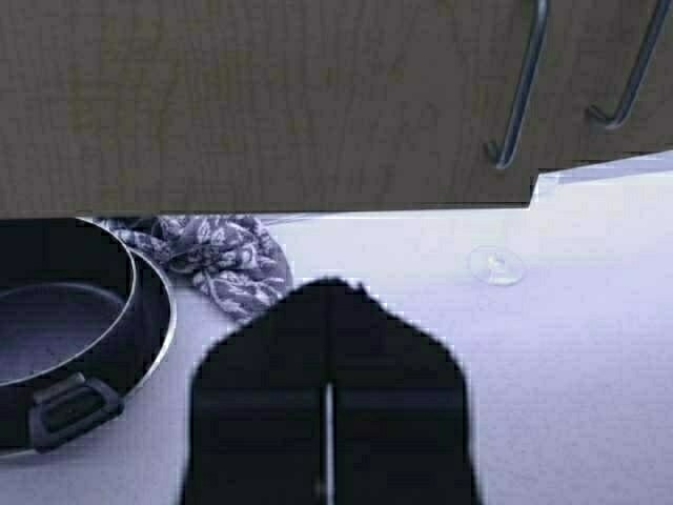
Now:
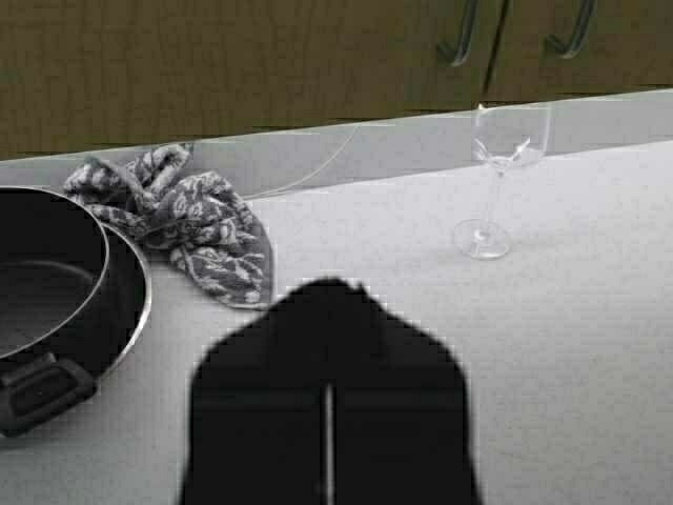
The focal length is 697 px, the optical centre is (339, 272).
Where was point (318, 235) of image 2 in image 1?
[336, 260]
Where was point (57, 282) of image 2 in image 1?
[85, 304]
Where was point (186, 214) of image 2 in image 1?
[209, 239]
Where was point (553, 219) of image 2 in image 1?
[568, 245]
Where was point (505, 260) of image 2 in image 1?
[520, 286]
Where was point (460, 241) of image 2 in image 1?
[475, 267]
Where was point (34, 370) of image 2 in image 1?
[63, 389]
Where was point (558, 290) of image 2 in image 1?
[573, 316]
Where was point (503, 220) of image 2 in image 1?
[518, 246]
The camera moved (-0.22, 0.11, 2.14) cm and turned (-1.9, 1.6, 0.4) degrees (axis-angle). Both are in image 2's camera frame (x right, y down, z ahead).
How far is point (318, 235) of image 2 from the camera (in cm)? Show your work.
Same point in image 1: (336, 260)
Lens distortion: small
Corrected for the turn = (336, 260) rotated by (1.9, -1.6, -0.4) degrees = (316, 237)
Shift in x = 316 - 318 = -2 px, too small to triangulate
Estimated depth: about 83.7 cm
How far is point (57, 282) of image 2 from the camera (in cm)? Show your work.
Same point in image 1: (85, 304)
Lens distortion: small
Corrected for the turn = (85, 304) rotated by (1.9, -1.6, -0.4) degrees = (63, 283)
Shift in x = 63 - 57 = 6 px, too small to triangulate
Estimated depth: about 68.9 cm
